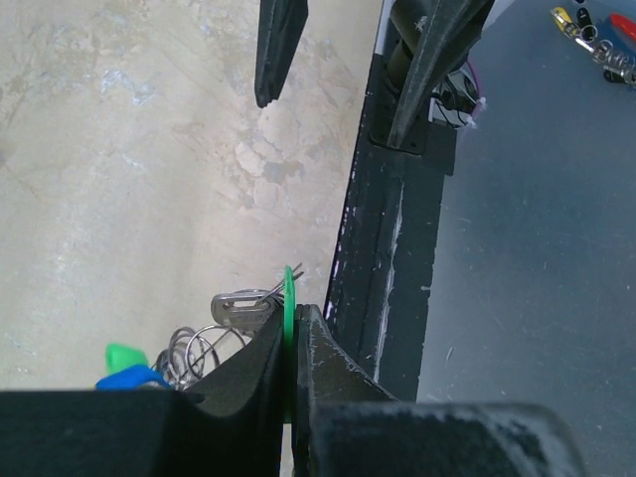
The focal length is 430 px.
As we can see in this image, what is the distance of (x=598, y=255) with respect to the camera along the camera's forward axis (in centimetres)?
54.4

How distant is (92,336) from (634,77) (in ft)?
2.589

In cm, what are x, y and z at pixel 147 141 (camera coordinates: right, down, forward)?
(-18.4, -10.4, 46.2)

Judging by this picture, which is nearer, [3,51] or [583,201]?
[3,51]

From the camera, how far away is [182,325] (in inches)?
16.64

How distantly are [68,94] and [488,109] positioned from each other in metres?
0.505

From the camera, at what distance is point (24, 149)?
0.432 m

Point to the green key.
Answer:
[288, 294]

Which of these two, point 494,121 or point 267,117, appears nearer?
point 267,117

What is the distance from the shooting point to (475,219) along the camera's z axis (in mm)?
517

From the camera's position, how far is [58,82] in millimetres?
457

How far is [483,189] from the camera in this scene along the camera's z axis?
0.531 m

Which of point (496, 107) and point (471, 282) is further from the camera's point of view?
point (496, 107)

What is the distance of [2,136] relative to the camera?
0.430 metres

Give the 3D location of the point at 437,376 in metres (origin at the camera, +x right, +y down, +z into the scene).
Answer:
(0.129, 0.148, 0.459)

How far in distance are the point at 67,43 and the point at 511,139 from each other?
0.545 meters

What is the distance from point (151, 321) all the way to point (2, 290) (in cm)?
13.7

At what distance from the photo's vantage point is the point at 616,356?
513mm
